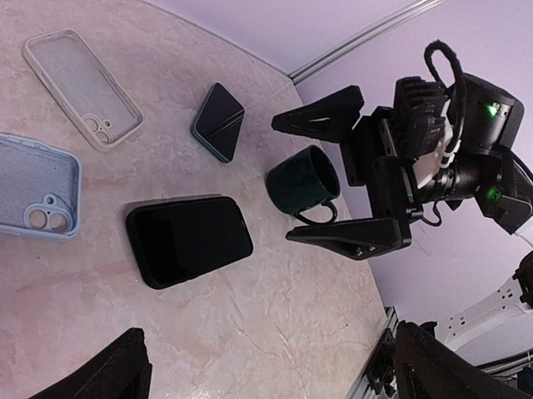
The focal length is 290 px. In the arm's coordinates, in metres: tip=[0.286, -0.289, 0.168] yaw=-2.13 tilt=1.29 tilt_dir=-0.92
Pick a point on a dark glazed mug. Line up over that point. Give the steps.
Dark glazed mug: pixel (302, 183)
Where the gripper would land: (104, 355)
Error right in the picture ≈ 0.193 m
Error up in the picture ≈ 0.255 m
Picture right, in the arm's axes = (cos(yaw), sin(yaw)) = (cos(-2.13), sin(-2.13)) = (-0.531, -0.848)
Picture up, in the arm's axes = (-sin(yaw), cos(yaw)) = (0.848, -0.531)
Move = error right × picture right + error up × picture up = 0.193 × (-0.531, -0.848) + 0.255 × (0.848, -0.531) = (0.114, -0.299) m
New position = tip + move = (0.286, -0.289) + (0.114, -0.299) = (0.400, -0.588) m
Length of the move = √(0.114² + (-0.299)²) = 0.320 m
Lined up before the move (within 0.02 m)? 0.320 ≥ 0.02, so no
